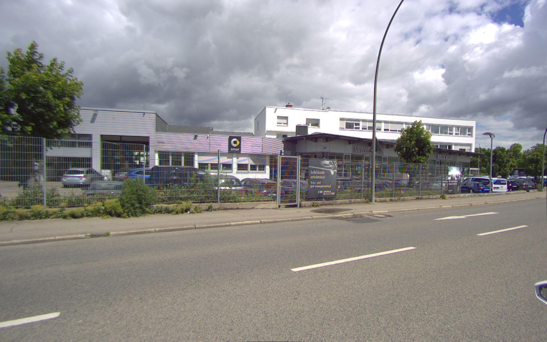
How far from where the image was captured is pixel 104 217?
311 inches

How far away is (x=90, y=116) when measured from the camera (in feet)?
83.6

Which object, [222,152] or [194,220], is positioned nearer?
[194,220]

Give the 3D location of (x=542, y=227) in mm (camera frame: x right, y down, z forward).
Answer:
(7766, 1521, 8158)

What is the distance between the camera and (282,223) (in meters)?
8.16

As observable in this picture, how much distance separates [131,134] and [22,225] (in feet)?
93.1

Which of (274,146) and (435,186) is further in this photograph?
(274,146)

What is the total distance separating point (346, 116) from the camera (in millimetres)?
45226

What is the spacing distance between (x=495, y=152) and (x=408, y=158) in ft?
53.7

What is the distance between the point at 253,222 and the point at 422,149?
16.2 m

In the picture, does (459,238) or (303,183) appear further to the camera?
(303,183)

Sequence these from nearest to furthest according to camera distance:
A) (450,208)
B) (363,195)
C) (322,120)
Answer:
(450,208) → (363,195) → (322,120)

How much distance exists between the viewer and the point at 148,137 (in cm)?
3294

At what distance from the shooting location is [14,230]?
640cm

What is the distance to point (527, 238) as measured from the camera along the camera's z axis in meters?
6.70

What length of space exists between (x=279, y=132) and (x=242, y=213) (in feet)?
112

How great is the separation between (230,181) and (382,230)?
19.7 feet

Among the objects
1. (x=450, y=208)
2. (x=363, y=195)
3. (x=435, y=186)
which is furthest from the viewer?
(x=435, y=186)

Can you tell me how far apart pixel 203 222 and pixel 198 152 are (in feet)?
68.7

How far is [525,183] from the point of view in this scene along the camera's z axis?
3503 cm

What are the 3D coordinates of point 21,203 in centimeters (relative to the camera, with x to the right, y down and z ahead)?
(-697, 81, 770)

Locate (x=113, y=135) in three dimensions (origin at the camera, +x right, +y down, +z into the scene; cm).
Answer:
(-1854, -411, 3212)

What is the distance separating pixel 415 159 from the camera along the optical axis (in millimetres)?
19810
